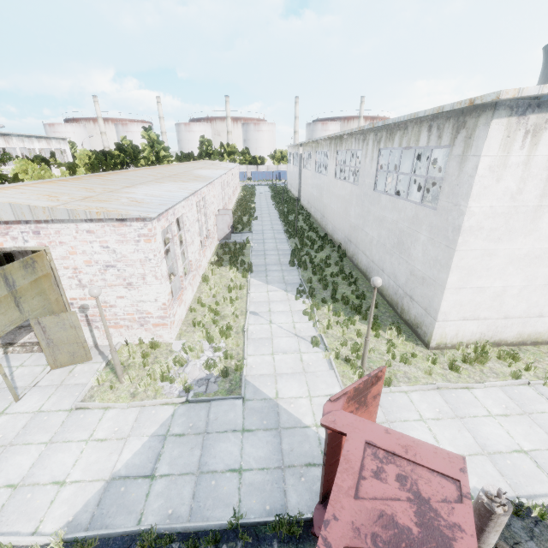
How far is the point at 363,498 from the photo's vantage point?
3.20 metres

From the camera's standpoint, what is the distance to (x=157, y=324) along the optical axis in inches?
413

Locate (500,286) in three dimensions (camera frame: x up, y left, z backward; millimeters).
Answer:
(-422, -7691, -9305)

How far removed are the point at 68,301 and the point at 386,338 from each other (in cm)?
1205

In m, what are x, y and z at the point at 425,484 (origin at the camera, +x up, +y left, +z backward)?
(-2.56, -1.84, -3.33)

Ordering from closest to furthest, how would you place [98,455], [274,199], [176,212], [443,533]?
[443,533]
[98,455]
[176,212]
[274,199]

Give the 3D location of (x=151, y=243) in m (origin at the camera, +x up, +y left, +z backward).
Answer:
(1.02, 4.11, -9.22)

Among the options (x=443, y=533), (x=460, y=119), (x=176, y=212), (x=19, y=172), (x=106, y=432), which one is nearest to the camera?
(x=443, y=533)

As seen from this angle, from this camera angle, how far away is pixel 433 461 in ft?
11.6

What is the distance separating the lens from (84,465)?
6586mm

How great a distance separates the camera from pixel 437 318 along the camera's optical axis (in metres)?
9.70

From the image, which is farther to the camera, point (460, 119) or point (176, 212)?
point (176, 212)

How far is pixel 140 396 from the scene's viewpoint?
27.8 ft

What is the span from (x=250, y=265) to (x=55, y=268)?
383 inches

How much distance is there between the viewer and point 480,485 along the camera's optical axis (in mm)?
6113

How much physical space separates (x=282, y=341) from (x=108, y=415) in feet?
19.9

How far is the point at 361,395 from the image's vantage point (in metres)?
5.00

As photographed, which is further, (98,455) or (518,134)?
(518,134)

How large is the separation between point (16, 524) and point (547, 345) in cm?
1657

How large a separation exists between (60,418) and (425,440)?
10.0m

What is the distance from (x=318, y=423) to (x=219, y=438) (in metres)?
2.69

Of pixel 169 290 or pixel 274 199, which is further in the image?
pixel 274 199

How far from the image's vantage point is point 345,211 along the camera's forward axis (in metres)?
19.5
